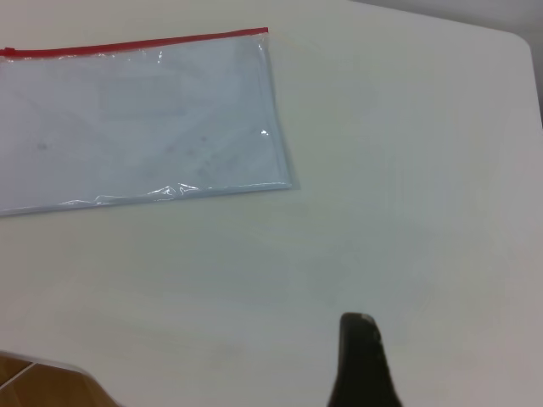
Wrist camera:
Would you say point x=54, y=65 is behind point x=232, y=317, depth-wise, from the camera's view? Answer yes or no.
Yes.
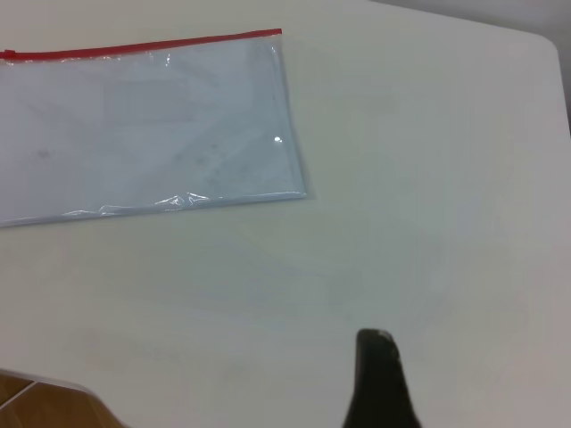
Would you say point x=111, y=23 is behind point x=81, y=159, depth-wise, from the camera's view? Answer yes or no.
Yes.
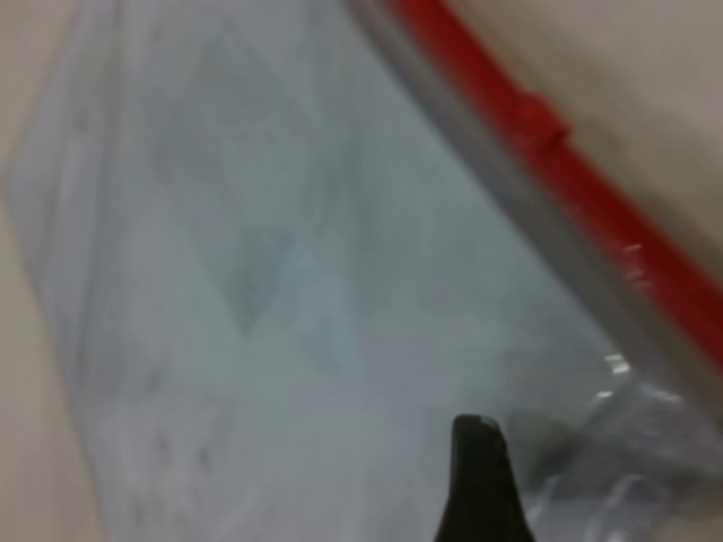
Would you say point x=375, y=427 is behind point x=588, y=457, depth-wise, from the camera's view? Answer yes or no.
Yes.
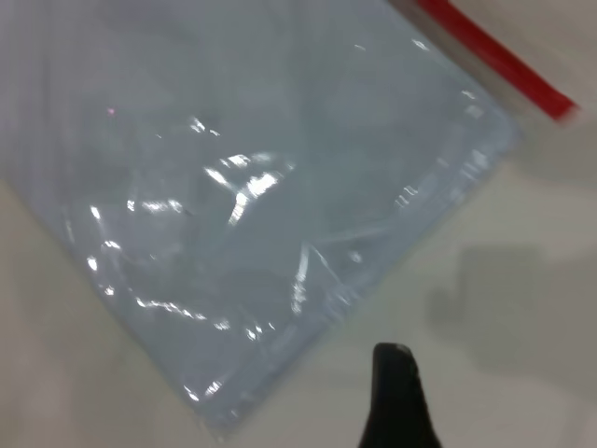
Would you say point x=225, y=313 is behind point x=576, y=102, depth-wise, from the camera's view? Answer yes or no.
Yes.
